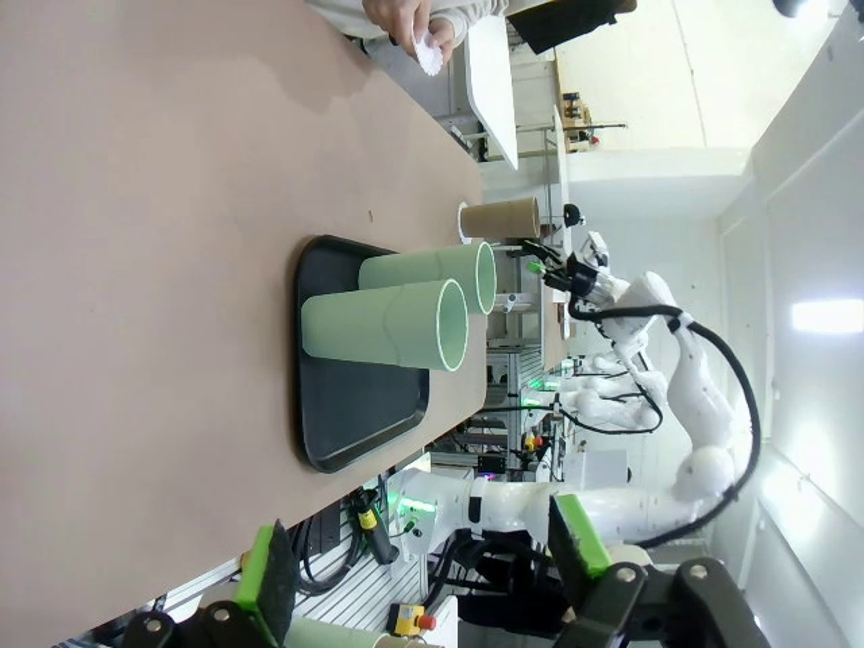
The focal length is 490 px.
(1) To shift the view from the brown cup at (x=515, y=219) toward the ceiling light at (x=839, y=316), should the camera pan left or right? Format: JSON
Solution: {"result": "right"}
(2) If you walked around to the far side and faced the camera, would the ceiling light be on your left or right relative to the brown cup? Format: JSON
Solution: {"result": "left"}
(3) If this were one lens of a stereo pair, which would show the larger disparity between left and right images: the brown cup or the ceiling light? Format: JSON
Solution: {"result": "the brown cup"}
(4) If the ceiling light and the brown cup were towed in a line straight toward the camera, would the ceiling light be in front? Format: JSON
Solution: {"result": "no"}
